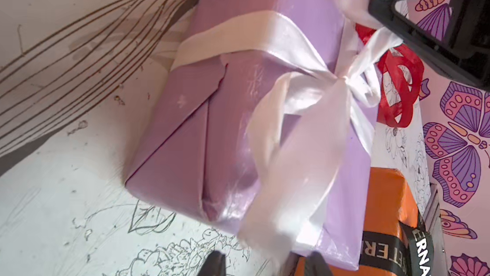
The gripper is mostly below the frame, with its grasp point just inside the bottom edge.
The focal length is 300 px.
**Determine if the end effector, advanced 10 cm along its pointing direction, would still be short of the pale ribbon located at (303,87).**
no

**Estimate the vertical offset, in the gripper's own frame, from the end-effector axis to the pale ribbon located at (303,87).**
up 3.2 cm

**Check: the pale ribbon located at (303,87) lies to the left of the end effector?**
no

